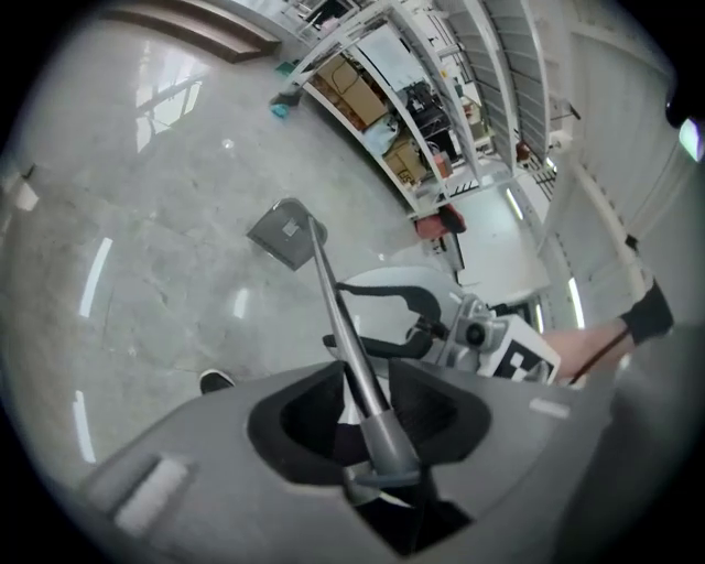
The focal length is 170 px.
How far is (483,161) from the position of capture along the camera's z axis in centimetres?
143.3

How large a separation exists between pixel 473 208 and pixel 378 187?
449.1 cm

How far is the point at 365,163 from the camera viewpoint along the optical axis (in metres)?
1.26

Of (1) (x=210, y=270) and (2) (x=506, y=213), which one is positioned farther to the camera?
(2) (x=506, y=213)

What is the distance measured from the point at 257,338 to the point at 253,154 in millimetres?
671

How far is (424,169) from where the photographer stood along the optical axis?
4.284ft

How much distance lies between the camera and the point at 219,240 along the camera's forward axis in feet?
1.27

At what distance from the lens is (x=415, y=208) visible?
70.21 inches

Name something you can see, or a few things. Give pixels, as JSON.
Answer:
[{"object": "grey handle grip", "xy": [386, 440]}]

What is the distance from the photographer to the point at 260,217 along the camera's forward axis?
0.50m

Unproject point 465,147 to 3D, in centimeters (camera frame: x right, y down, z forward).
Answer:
(99.3, -126.8, 115.4)

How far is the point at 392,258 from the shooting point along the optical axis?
126.0 centimetres

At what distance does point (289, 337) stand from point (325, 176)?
0.82m

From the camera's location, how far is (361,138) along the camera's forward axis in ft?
3.51

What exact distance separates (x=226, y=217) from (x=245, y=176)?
0.18 m

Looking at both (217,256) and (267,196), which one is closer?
(217,256)

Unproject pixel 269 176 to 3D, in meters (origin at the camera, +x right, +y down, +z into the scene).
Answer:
(-0.356, -0.414, 0.547)
